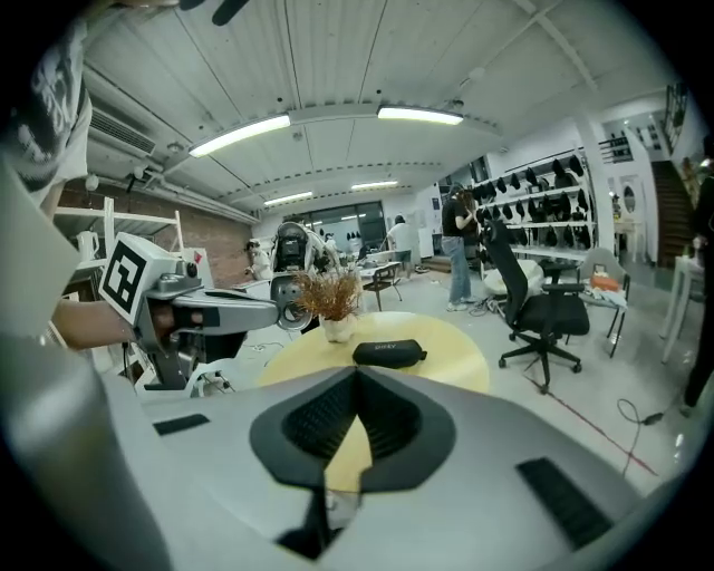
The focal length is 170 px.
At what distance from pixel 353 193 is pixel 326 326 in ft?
15.008

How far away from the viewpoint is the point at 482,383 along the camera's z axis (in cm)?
25.4

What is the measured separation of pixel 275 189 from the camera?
10.645ft

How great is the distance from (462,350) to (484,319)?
173.7 centimetres

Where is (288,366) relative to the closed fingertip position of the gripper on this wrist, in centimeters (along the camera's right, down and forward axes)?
(-18.8, 19.3, 33.1)

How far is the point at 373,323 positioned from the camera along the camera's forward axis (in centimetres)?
61.0

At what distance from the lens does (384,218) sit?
4.539 meters

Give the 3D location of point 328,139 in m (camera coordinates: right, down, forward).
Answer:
(-0.445, -2.255, 2.228)

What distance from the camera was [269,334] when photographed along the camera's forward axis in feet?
7.832

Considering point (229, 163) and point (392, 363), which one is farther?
point (229, 163)

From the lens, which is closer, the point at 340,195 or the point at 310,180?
the point at 310,180

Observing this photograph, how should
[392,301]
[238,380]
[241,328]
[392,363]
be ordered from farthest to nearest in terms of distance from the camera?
[392,301], [238,380], [392,363], [241,328]

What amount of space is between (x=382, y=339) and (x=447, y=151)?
420.0cm

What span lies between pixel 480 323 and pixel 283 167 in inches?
157.41

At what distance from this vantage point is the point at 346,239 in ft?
14.792

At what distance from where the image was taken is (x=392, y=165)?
3490mm

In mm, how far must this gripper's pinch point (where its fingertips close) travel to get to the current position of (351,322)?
448

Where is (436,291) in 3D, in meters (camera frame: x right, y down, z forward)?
(1.413, 0.189, 2.810)

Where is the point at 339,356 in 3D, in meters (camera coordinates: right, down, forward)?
(-0.047, 0.215, 0.456)

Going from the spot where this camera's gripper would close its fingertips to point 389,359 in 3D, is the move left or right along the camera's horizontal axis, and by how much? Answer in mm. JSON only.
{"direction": "right", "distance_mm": 82}

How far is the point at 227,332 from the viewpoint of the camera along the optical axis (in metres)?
0.134

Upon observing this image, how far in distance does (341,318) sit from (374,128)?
2942 millimetres

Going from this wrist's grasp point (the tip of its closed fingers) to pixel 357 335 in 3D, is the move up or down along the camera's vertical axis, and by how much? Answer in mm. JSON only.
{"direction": "down", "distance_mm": 130}

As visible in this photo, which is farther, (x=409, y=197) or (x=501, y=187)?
(x=409, y=197)

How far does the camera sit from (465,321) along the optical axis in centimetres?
168.6

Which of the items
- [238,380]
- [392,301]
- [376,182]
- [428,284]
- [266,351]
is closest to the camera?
[238,380]

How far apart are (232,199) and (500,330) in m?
5.129
